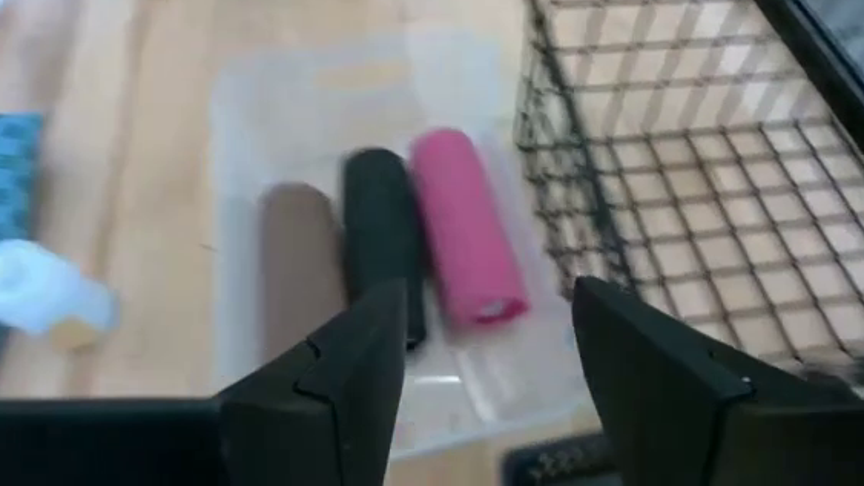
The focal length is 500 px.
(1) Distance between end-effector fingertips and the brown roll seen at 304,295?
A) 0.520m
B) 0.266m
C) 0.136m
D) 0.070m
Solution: C
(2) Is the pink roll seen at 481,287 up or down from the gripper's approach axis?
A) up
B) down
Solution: B
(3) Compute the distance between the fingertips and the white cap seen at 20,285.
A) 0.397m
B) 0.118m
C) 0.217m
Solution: C
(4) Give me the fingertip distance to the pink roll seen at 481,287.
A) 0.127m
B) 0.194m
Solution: A
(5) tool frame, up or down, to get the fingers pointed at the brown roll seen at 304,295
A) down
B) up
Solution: A
